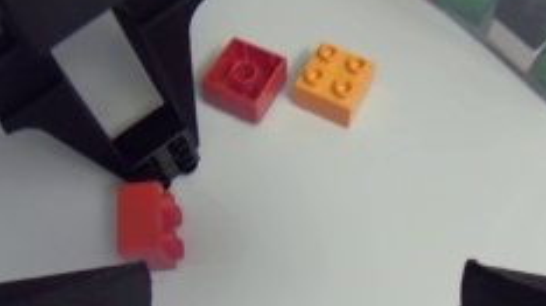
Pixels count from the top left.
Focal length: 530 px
The orange brick seen at (330, 85) has a depth from the camera of 26.1 centimeters.
The true width of the orange brick seen at (330, 85) is 3.3 centimeters.
